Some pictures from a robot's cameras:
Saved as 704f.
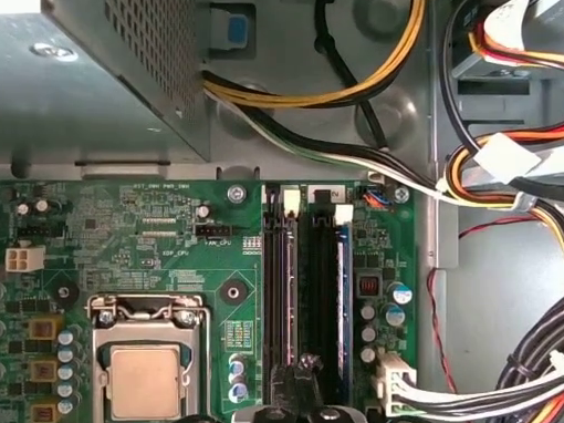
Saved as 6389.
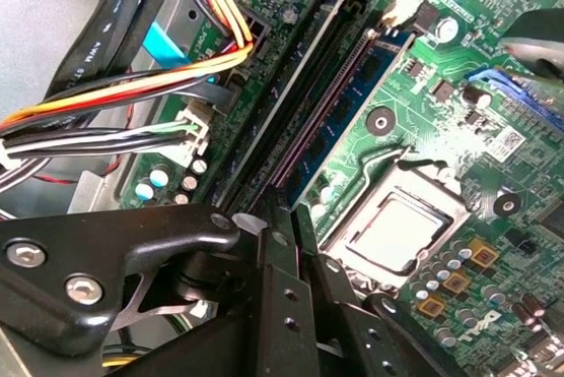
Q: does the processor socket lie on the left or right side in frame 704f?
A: left
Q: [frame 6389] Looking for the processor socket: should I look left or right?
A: right
